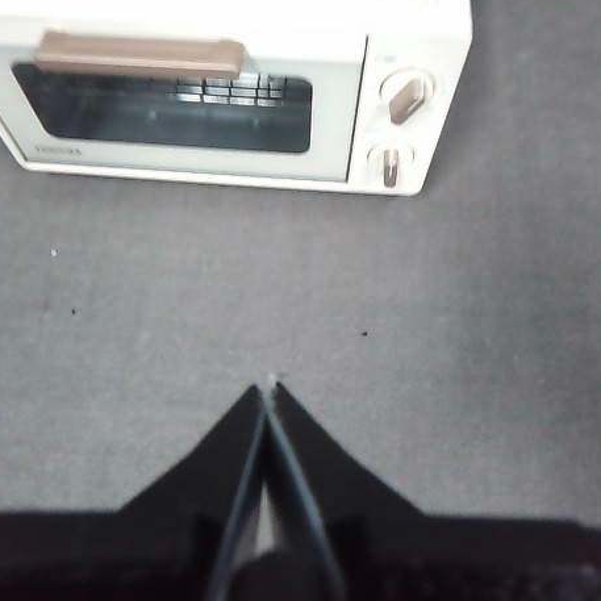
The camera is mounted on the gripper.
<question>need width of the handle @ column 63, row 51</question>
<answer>about 2.4 cm</answer>
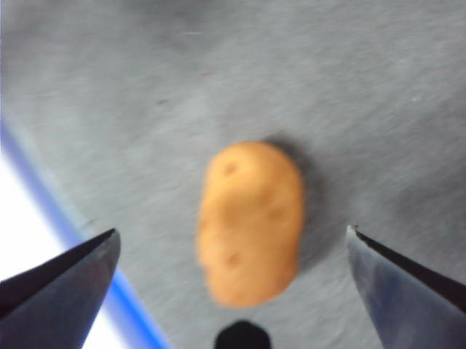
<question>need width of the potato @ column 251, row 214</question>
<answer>about 5.6 cm</answer>
